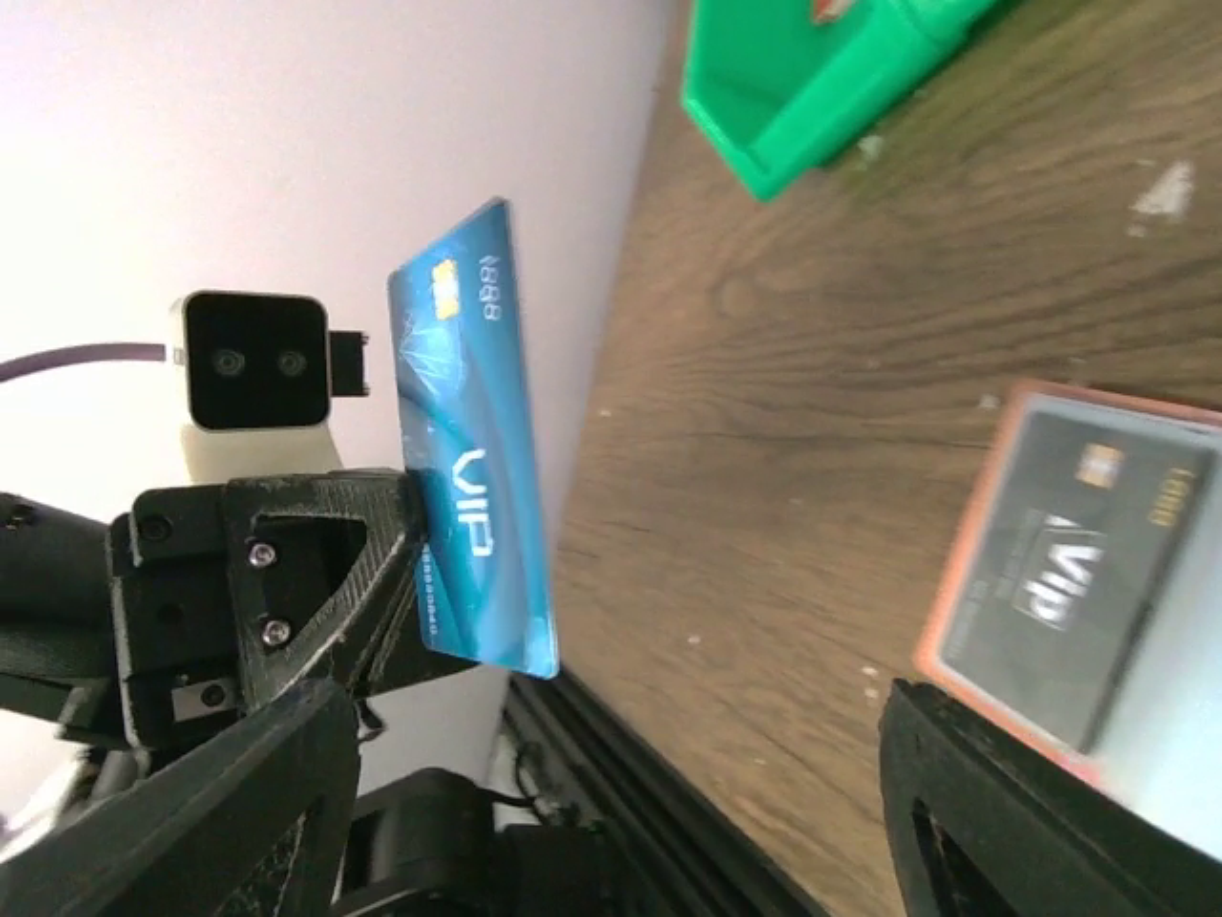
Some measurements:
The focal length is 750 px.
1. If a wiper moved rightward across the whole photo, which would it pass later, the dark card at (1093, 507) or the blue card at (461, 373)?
The dark card
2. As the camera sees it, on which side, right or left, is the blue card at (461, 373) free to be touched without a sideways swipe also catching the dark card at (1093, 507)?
Left
